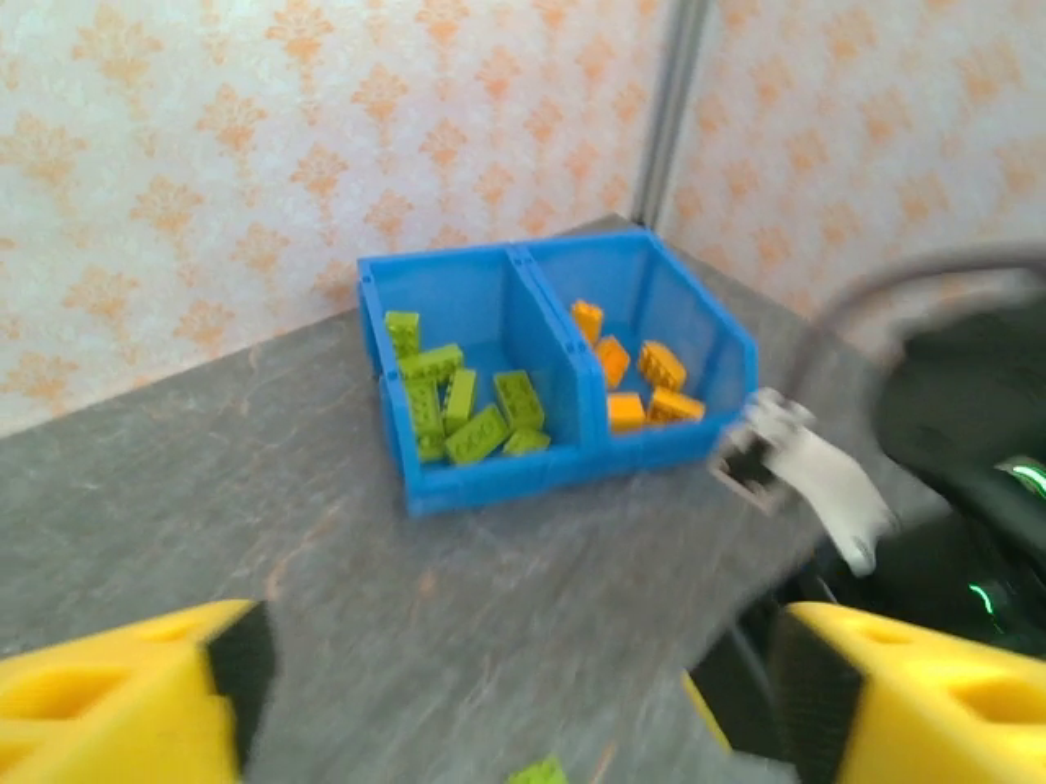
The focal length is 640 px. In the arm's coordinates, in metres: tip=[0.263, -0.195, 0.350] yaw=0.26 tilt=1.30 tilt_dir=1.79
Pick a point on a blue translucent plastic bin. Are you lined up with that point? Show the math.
Blue translucent plastic bin: pixel (572, 466)
Spot straight below the gripper: below the image
Gap right in the image ≈ 0.072 m
Gap up in the image ≈ 0.298 m
Image right, in the arm's axes = (cos(yaw), sin(yaw)) = (cos(0.26), sin(0.26)) = (0.966, 0.257)
Image up, in the arm's axes = (-sin(yaw), cos(yaw)) = (-0.257, 0.966)
Move = gap right × image right + gap up × image up = 0.072 × (0.966, 0.257) + 0.298 × (-0.257, 0.966) = (-0.007, 0.306) m
Target = tip + move = (0.263, -0.195) + (-0.007, 0.306) = (0.256, 0.111) m
Distance to move = √((-0.007)² + 0.306²) = 0.306 m
Lined up (within 0.02 m)? 0.306 ≥ 0.02, so no
